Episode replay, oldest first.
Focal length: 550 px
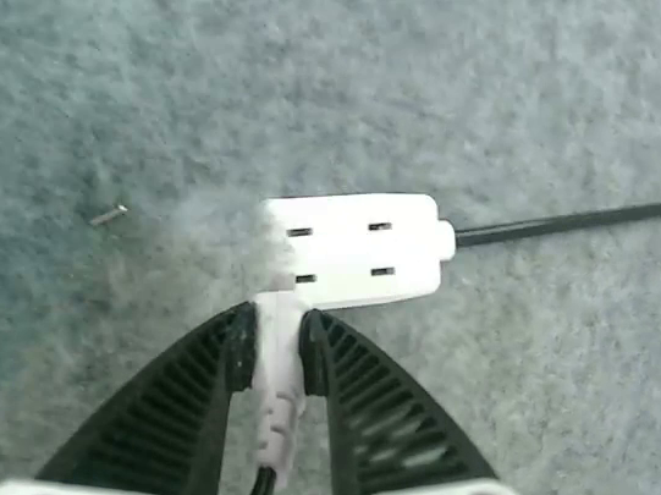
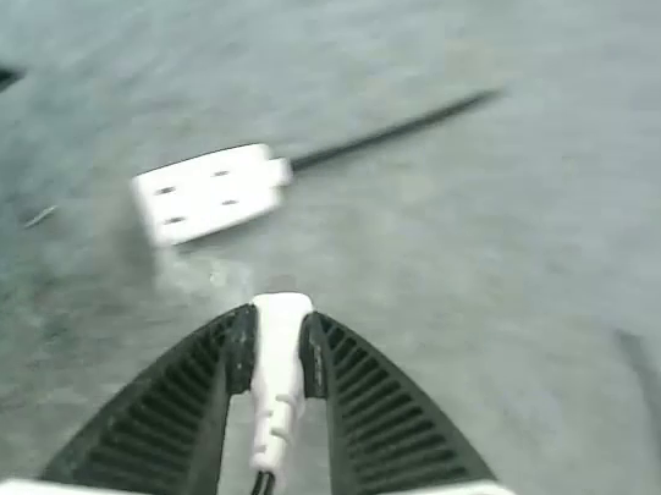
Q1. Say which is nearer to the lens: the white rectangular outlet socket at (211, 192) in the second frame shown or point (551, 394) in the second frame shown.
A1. white rectangular outlet socket at (211, 192) in the second frame shown

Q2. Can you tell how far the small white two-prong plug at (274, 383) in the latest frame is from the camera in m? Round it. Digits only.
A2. 0.12

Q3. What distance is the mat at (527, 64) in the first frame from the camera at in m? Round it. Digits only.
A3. 0.17

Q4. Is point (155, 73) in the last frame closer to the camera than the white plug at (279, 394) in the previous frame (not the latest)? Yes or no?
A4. No

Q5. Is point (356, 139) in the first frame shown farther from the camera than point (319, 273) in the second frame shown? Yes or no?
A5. No

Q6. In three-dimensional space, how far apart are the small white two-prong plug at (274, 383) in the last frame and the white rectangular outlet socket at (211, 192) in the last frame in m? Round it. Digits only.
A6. 0.11

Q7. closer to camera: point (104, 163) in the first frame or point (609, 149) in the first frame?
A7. point (104, 163) in the first frame

